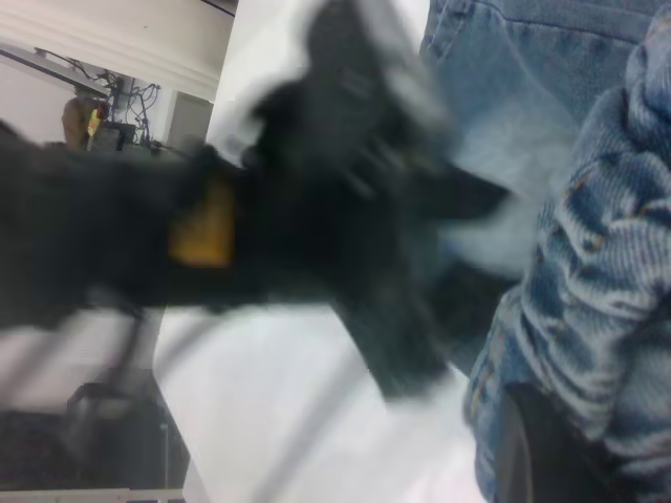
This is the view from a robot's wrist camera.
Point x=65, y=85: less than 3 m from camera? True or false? True
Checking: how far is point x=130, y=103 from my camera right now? The camera is 191.5 cm from point x=130, y=103.
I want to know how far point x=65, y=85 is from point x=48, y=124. Somewhere around 16.8 cm.
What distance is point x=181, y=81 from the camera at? About 96.9 cm.
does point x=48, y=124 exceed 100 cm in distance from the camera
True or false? True
